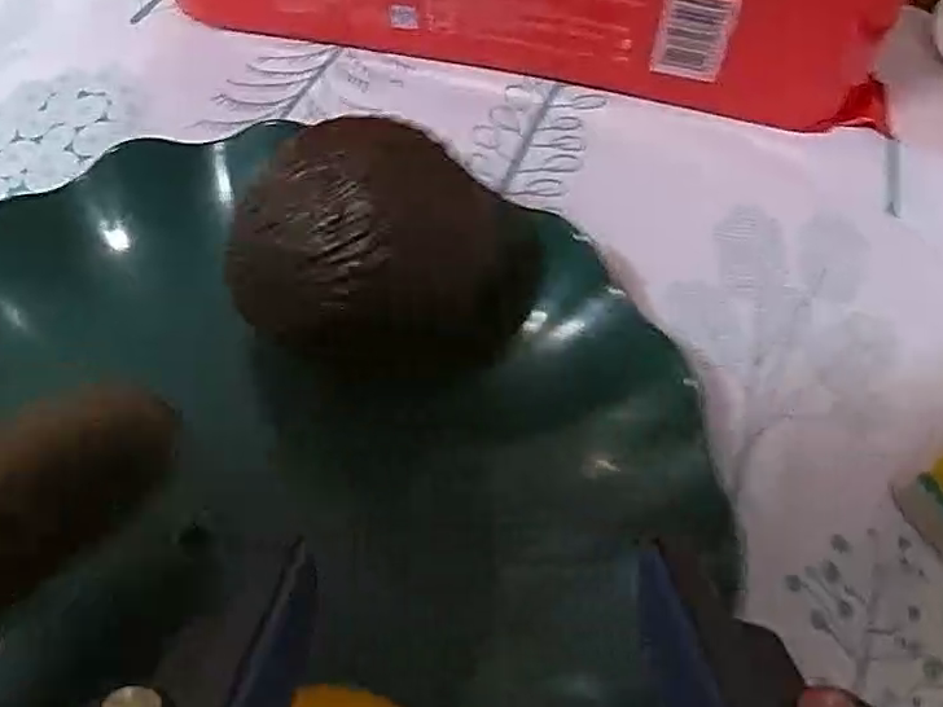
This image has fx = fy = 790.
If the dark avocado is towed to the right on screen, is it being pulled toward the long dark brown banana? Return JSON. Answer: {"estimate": "no"}
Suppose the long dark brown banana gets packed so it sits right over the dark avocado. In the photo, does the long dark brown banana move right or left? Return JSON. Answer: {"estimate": "right"}
